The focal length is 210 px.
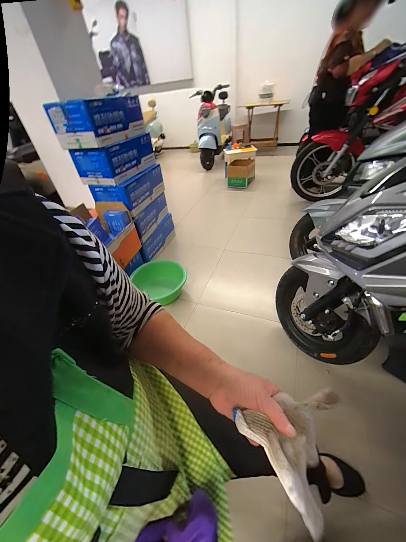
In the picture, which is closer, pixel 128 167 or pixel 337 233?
pixel 337 233

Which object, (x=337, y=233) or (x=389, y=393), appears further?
(x=389, y=393)

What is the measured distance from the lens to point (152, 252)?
1.70m

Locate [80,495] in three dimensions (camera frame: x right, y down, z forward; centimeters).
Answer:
(-8.7, 16.0, 15.2)

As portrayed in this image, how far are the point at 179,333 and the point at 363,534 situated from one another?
870 mm

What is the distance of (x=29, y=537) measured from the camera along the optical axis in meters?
0.12

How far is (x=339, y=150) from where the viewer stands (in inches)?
82.36

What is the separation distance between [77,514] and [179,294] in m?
1.27

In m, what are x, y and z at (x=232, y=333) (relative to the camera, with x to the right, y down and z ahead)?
(0.167, 0.356, 1.211)

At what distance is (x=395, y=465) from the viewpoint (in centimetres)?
71.3

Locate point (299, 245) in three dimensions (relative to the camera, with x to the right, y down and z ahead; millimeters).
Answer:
(620, -163, 1375)

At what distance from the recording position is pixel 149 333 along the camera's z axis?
0.35 m

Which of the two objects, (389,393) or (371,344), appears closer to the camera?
(371,344)

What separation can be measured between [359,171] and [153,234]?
51.42 inches

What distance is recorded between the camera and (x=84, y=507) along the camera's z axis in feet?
0.50

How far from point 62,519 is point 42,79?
5.628 feet

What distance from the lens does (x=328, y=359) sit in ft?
2.99

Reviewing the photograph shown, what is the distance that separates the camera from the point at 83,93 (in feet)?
4.26

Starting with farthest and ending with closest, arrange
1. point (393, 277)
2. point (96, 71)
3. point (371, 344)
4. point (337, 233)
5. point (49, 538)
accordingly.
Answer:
point (96, 71), point (371, 344), point (337, 233), point (393, 277), point (49, 538)

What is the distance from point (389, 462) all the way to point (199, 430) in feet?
2.65

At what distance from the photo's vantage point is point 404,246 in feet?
1.59

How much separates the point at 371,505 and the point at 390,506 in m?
0.05

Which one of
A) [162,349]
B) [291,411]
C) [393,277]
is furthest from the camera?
[393,277]
